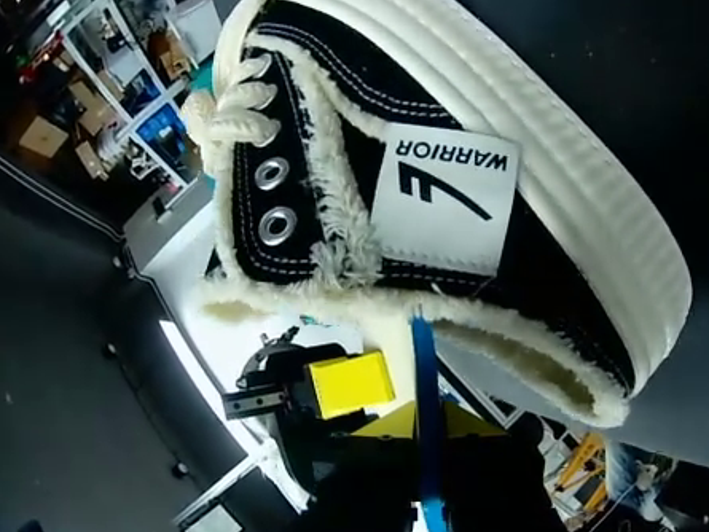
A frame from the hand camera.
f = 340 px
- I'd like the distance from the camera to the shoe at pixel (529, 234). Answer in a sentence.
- The shoe at pixel (529, 234) is at a depth of 7 centimetres.
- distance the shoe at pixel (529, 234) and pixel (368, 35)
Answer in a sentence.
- The straight-line distance between the shoe at pixel (529, 234) and pixel (368, 35) is 8 centimetres.
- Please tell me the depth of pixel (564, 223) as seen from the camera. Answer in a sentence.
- The distance from the camera to pixel (564, 223) is 7 centimetres.
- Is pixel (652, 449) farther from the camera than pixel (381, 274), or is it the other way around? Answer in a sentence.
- Of the pair pixel (652, 449) and pixel (381, 274), the one farther out is pixel (652, 449).
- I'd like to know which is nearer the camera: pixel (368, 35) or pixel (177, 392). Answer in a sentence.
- Checking pixel (368, 35) against pixel (177, 392), the one with less depth is pixel (368, 35).
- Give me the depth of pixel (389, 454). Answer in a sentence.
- Along the camera's viewing axis, pixel (389, 454) is 7 centimetres out.
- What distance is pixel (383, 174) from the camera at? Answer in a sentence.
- The z-distance from the camera to pixel (383, 174) is 9 centimetres.
